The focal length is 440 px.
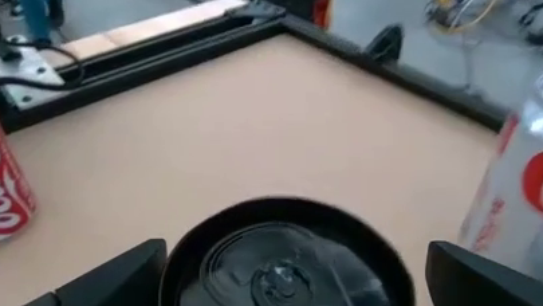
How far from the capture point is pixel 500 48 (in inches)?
92.26

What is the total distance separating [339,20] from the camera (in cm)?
265.0

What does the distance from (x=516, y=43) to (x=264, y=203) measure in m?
2.71

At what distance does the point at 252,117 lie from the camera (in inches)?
17.06

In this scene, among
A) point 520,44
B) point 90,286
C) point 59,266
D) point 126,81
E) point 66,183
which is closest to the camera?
point 90,286

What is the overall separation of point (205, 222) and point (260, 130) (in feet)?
1.03

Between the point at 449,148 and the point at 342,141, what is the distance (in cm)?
9.4

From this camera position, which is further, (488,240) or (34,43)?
(34,43)

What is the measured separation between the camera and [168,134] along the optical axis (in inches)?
16.19

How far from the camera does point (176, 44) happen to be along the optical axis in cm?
55.8

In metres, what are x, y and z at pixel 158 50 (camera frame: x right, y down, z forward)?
(-0.140, -0.126, 0.542)

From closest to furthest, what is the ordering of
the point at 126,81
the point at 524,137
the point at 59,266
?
the point at 524,137 → the point at 59,266 → the point at 126,81

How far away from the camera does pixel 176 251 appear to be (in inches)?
3.80

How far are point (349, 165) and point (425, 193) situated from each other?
66 millimetres

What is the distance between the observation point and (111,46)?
55.5 centimetres

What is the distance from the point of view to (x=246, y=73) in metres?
0.51

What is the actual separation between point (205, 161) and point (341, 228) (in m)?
0.28

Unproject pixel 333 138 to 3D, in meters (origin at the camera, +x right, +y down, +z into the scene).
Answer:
(0.056, -0.012, 0.403)

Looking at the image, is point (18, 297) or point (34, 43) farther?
point (34, 43)

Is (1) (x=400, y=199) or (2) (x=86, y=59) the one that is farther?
(2) (x=86, y=59)

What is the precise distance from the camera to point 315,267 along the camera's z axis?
98 mm

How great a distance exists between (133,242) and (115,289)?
9.62 inches

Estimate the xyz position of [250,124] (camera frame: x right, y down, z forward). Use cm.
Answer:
(-2.1, -2.7, 42.3)
